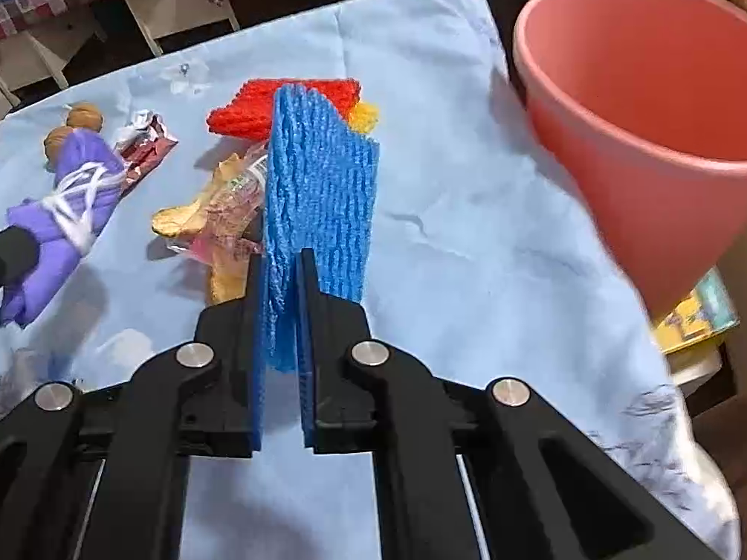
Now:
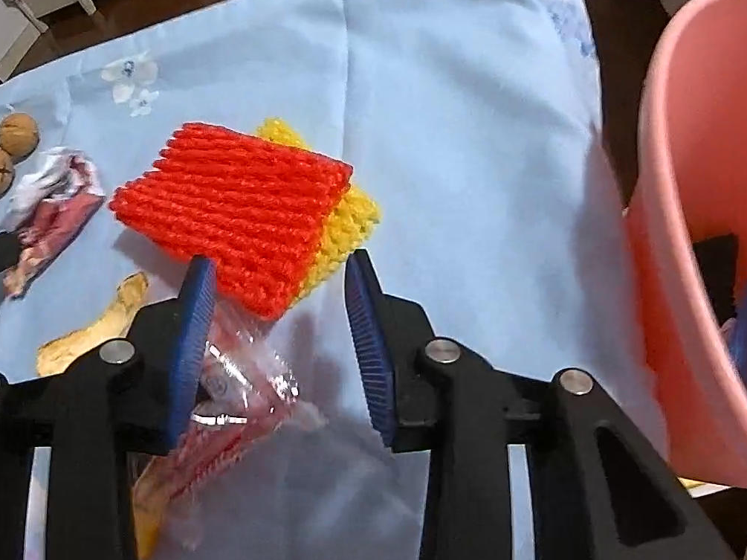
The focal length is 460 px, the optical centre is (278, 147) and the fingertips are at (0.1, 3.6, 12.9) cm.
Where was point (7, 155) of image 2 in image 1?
[80, 130]
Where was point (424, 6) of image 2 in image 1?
[389, 21]
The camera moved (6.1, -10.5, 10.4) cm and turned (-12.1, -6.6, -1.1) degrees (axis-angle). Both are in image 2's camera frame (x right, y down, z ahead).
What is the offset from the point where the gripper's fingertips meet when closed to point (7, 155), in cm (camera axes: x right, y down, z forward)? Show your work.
Match in image 1: (80, 130)
Lens distortion: too large to triangulate
Depth by eye ≈ 29.3 cm
Right of the camera ≈ -19.8 cm
Down from the camera ≈ 0.5 cm
Offset = (right, down, depth) - fingertips = (-19.8, 0.5, 29.3) - (0.1, 3.6, 12.9) = (-19.9, -3.1, 16.4) cm
Between the fingers? no
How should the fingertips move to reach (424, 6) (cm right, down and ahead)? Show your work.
Match in image 1: (389, 21)
Lens distortion: small
Without the rotation = (389, 21) rotated by (12.1, 6.6, 1.1) degrees = (464, -96)
Shift in y = -96 - 6 = -102 px
Pixels from centre = -96 - 147 = -243 px
Depth = (focal length * move down - pixels from centre * move ahead) / shift = (460 * (-10.5) - (-243) * 10.4) / (-102) = (-4830 - (-2527.2)) / (-102) = -2302.8 / (-102) = 22.6 cm
Right of the camera ≈ 7.6 cm
Down from the camera ≈ -7.4 cm
Offset = (right, down, depth) - fingertips = (7.6, -7.4, 22.6) - (0.1, 3.6, 12.9) = (7.5, -11.0, 9.7) cm
Between the fingers? no
